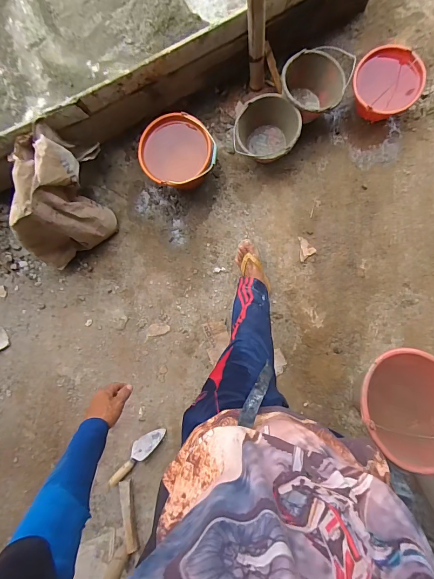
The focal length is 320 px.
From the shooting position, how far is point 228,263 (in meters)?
1.36

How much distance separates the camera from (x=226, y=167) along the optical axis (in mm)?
1367

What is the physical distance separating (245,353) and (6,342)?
4.049 feet

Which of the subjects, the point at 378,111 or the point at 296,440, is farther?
the point at 378,111

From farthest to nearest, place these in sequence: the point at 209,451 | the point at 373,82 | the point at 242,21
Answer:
the point at 373,82
the point at 242,21
the point at 209,451

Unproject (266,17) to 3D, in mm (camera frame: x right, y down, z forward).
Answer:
(172, -941, 1102)

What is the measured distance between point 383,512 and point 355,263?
3.480 feet

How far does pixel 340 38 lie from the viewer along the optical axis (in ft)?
4.37

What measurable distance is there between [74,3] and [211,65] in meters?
0.85

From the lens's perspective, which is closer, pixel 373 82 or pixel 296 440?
pixel 296 440

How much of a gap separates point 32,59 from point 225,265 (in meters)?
1.28

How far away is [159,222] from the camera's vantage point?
4.611 feet

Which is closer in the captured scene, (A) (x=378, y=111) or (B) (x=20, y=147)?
(B) (x=20, y=147)

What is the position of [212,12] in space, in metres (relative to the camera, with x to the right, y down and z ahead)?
(-0.019, -1.133, 1.298)

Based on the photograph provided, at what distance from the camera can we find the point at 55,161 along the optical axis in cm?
110.9

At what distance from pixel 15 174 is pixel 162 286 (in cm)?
65.6

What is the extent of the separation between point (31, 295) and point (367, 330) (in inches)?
57.28

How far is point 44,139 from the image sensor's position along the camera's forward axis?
1.08 m

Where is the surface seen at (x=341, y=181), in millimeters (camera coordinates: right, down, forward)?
(512, -443, 1324)

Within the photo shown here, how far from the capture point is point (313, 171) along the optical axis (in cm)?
132.4

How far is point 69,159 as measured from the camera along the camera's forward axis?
1171 millimetres

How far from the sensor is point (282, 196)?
4.485 ft

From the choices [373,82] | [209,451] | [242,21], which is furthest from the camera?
[373,82]
